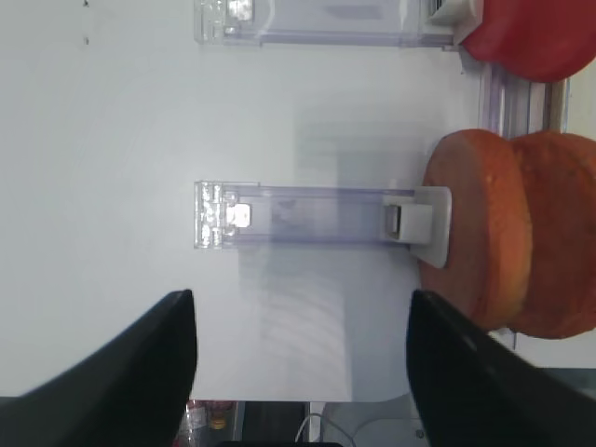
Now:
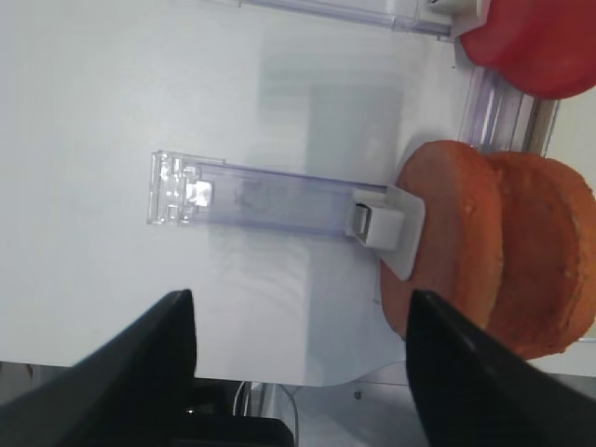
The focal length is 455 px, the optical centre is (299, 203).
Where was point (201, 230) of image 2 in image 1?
[244, 252]
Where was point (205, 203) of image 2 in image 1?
[245, 224]
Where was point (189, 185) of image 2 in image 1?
[229, 209]
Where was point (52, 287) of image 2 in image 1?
[112, 318]
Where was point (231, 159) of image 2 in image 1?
[265, 182]
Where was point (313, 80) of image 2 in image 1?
[332, 101]
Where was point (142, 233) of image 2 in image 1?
[190, 258]
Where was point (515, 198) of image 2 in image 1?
[537, 175]
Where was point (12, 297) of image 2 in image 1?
[76, 332]
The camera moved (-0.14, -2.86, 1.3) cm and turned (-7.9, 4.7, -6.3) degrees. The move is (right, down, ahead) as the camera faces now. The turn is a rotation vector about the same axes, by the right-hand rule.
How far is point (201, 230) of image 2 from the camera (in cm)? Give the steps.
Match in image 1: (244, 252)
Lens distortion: small
With the camera's turn undone = (244, 252) rotated by (7.9, -4.7, 6.3) degrees = (204, 181)
Shift in y = 181 - 230 = -49 px
Pixels from centre = 181 - 203 = -22 px
Depth = (focal length * move down - pixels from centre * move ahead) / shift = (455 * (-2.86) - (-22) * 1.3) / (-49) = (-1301.3 - (-28.6)) / (-49) = -1272.7 / (-49) = 26.0 cm
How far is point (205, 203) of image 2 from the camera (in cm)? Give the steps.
Match in image 1: (245, 224)
Lens distortion: small
With the camera's turn undone = (245, 224) rotated by (7.9, -4.7, 6.3) degrees = (208, 153)
Shift in y = 153 - 203 = -50 px
Pixels from centre = 153 - 203 = -50 px
Depth = (focal length * move down - pixels from centre * move ahead) / shift = (455 * (-2.86) - (-50) * 1.3) / (-50) = (-1301.3 - (-65)) / (-50) = -1236.3 / (-50) = 24.7 cm
